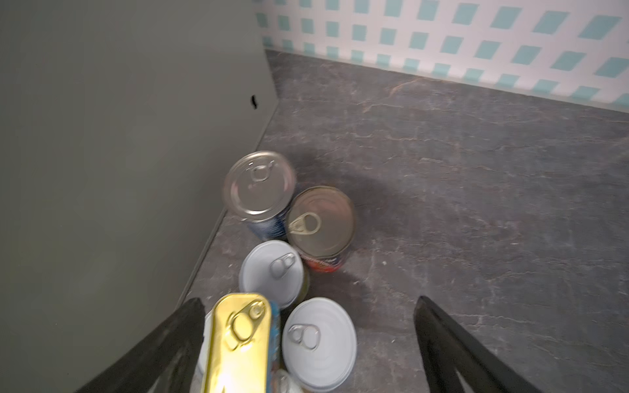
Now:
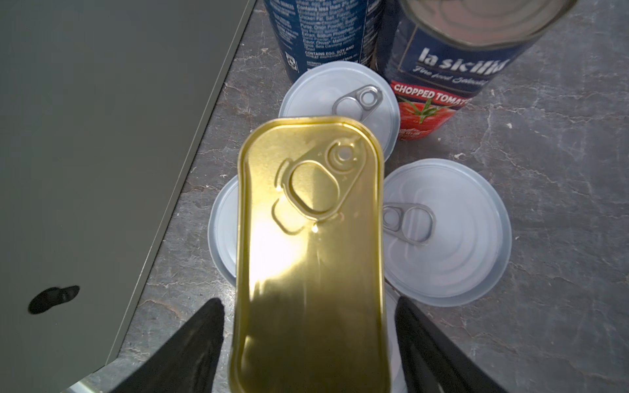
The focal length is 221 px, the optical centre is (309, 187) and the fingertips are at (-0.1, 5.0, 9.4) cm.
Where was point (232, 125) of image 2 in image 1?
[218, 262]
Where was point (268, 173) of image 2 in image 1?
[222, 321]
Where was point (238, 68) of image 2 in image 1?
[226, 223]
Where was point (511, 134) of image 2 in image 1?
[385, 268]
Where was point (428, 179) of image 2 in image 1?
[317, 309]
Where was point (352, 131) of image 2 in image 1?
[260, 299]
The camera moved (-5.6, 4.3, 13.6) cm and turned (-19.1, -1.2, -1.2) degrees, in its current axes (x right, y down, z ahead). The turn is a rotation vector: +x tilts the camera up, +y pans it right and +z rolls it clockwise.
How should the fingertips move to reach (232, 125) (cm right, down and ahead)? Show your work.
Same point in image 1: (218, 262)
Lens distortion: small, but non-square pixels can throw off triangulation
Depth by eye ≈ 21.3 cm
Right of the camera ≈ -7.4 cm
Down from the camera ≈ -5.6 cm
From the fingertips = (right, down, depth) − fingertips = (-7.4, -5.6, 21.3) − (-0.1, 5.0, 9.4) = (-7.3, -10.6, 11.9) cm
Between the fingers? no
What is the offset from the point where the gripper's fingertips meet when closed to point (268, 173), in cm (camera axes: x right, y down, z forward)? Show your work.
Same point in image 1: (222, 321)
Lens distortion: small, but non-square pixels can throw off triangulation
Depth by eye ≈ 8.6 cm
Right of the camera = (x − centre x) × depth / focal length = (268 − 309) × 8.6 / 221 = -1.6 cm
Down from the camera = (y − centre y) × depth / focal length = (173 − 187) × 8.6 / 221 = -0.5 cm
From the fingertips = (right, down, depth) − fingertips = (-1.6, -0.5, 8.6) − (-0.1, 5.0, 9.4) = (-1.5, -5.5, -0.8) cm
Between the fingers? no
